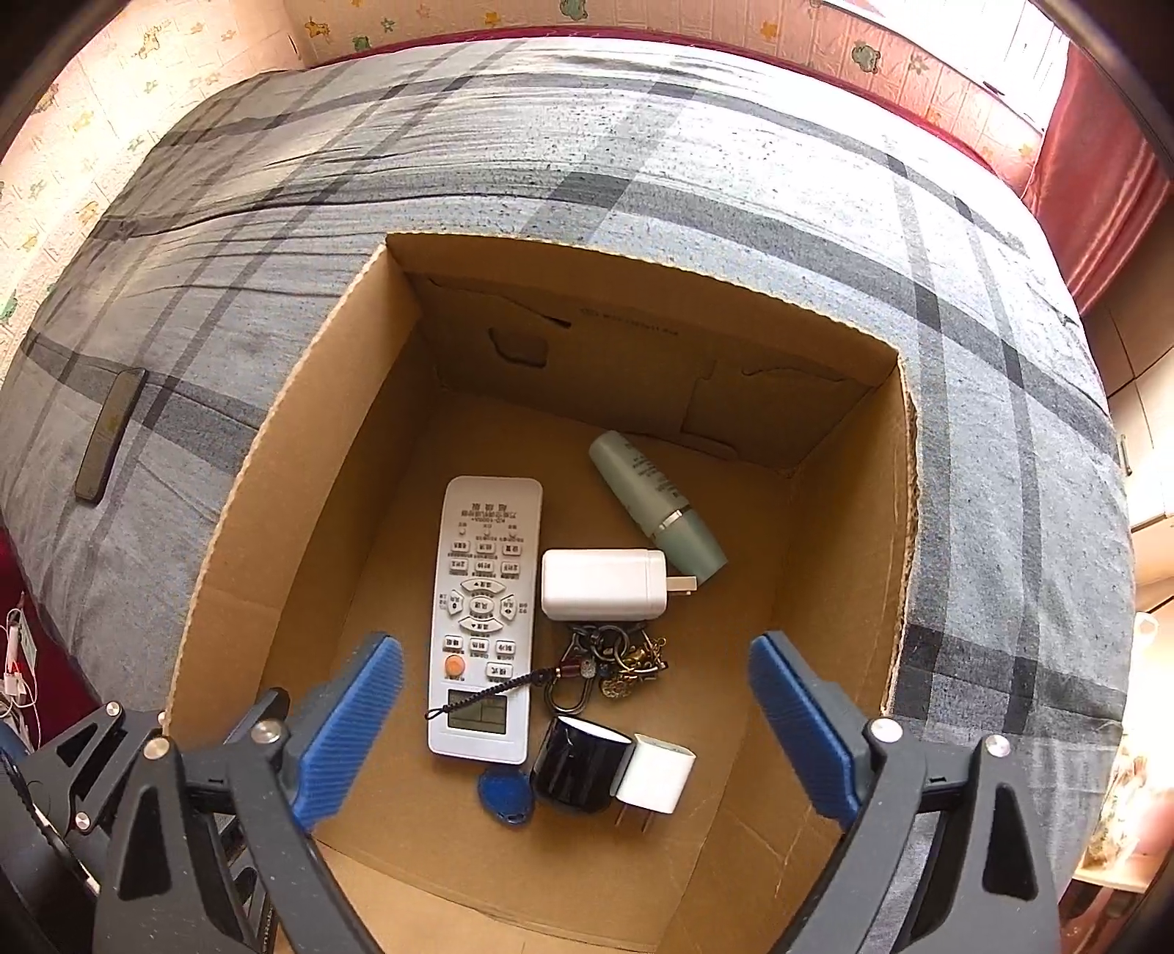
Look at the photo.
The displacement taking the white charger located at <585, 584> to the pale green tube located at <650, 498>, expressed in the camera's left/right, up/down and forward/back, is 31 millimetres to the right, 34 millimetres up and 32 millimetres forward.
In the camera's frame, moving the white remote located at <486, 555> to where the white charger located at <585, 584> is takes 44 millimetres to the right, 9 millimetres down and 24 millimetres back.
